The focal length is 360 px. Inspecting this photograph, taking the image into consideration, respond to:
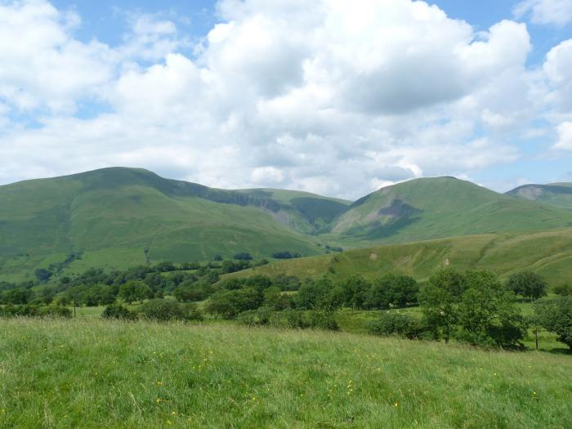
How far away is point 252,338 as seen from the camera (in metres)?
13.7

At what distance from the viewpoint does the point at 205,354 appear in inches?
419

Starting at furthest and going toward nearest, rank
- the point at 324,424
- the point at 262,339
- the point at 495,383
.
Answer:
1. the point at 262,339
2. the point at 495,383
3. the point at 324,424

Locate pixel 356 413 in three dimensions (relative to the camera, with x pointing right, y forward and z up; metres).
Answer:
(1.56, 7.88, -4.38)

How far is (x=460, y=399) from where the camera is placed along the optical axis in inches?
340

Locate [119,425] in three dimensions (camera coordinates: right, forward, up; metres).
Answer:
(-3.30, 7.08, -4.18)

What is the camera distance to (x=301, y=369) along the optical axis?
33.2ft

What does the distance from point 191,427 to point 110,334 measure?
22.6 ft

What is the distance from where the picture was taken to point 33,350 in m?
10.2

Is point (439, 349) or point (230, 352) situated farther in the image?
point (439, 349)

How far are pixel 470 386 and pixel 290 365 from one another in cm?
503

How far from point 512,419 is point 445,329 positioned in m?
65.1

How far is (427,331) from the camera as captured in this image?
66.8 metres

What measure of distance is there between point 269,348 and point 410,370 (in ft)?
15.1

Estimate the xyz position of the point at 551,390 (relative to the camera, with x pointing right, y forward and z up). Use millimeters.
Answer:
(7156, 9609, -4727)

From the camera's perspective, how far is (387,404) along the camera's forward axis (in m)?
8.17

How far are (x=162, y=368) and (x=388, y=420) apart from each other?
582 cm

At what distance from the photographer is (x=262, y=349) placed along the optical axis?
1206cm

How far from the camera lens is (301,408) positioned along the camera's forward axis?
26.0 feet

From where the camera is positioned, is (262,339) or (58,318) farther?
(58,318)

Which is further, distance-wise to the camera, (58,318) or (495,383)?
(58,318)

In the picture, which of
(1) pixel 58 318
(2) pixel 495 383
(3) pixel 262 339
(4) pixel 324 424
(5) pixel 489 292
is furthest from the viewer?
(5) pixel 489 292

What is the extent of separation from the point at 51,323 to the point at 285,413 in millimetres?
11613
